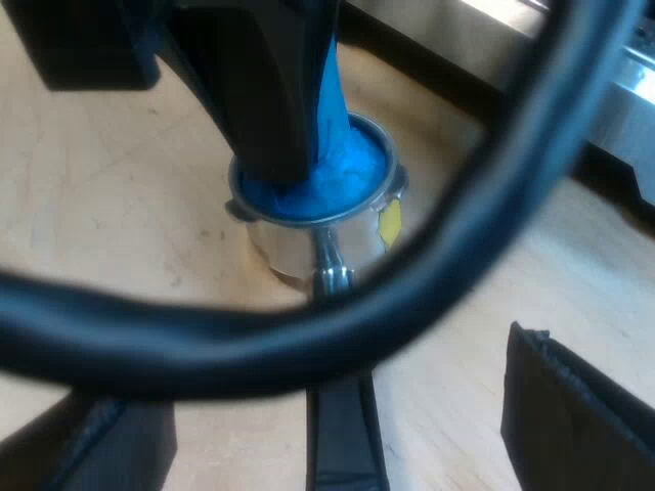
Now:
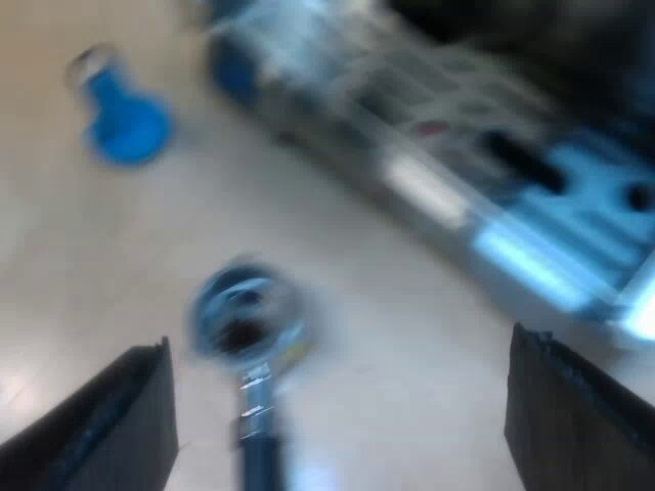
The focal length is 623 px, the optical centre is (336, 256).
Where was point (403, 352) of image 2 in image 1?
[505, 274]
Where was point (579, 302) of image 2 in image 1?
out of view
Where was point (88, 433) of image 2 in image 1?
on the gripper
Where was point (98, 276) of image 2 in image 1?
[61, 149]
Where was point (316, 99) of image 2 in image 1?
out of view
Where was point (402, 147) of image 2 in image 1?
out of view
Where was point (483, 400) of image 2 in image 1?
[630, 342]
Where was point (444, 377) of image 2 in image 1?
[568, 310]
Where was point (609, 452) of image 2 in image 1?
on the gripper
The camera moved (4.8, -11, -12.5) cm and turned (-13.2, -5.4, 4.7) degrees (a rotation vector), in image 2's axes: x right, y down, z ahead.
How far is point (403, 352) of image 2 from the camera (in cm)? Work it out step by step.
Match in image 1: (505, 274)
Lens distortion: small
Corrected for the turn = (505, 274) rotated by (13.2, 5.4, -4.7) degrees = (570, 110)
Shift in y = 110 - 352 = -242 px
Pixels from centre = 110 - 256 = -146 px
Depth = (focal length · move down - pixels from centre · move ahead) / shift = (623 · (-11) - (-146) · (-12.5)) / (-242) = (-6853 - 1825) / (-242) = -8678 / (-242) = 35.9 cm
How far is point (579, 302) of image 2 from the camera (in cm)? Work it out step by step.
Match in image 1: out of view, so can't triangulate
Estimated depth ≈ 30.5 cm
